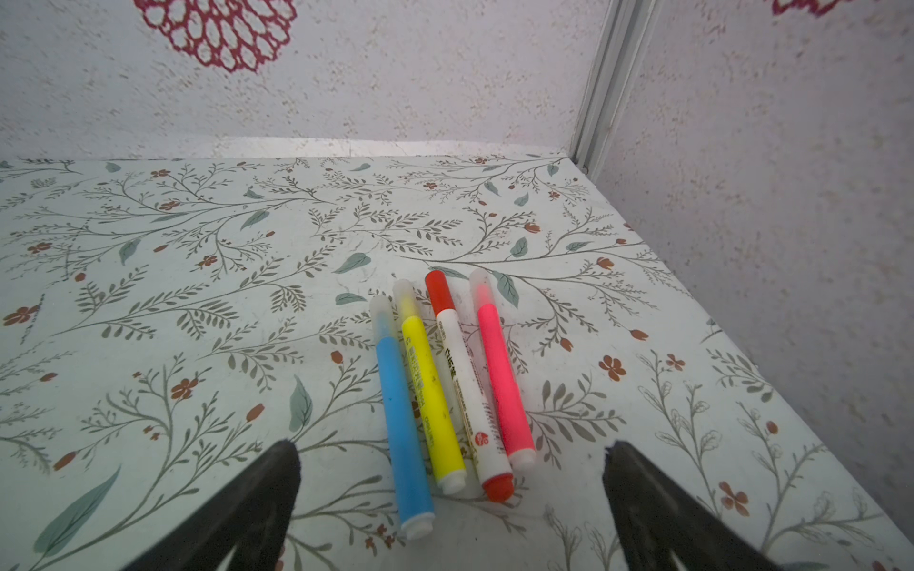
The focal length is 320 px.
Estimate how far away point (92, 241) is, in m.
0.27
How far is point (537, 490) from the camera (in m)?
0.16
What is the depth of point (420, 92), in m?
0.42
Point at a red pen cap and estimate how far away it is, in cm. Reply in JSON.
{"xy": [436, 280], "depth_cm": 23.8}
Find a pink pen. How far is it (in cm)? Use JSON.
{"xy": [512, 417], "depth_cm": 17.0}
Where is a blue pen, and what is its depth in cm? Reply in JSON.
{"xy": [411, 480], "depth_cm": 14.7}
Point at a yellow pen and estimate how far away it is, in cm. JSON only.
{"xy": [449, 468], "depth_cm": 15.2}
